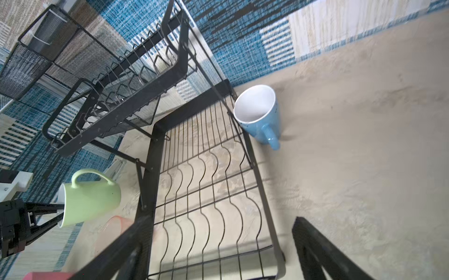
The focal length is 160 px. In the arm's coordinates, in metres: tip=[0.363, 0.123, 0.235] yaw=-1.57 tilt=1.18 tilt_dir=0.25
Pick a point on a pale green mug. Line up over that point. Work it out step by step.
Pale green mug: pixel (92, 199)
Where the gripper would land: (293, 252)
Gap right in the picture ≈ -0.367 m
Gap up in the picture ≈ 0.088 m
Picture right, in the arm's axes = (cos(yaw), sin(yaw)) = (cos(-1.57), sin(-1.57)) = (0.001, -1.000)
Picture up, in the arm's axes = (-sin(yaw), cos(yaw)) = (1.000, 0.001)
Move = gap right × picture right + gap up × picture up = -0.367 × (0.001, -1.000) + 0.088 × (1.000, 0.001) = (0.088, 0.367) m
Goal = tip + move = (0.363, 0.123) + (0.088, 0.367) = (0.451, 0.490) m
Length of the move = √(0.088² + 0.367²) = 0.377 m
Lined up before the move (within 0.02 m)? 0.377 ≥ 0.02, so no
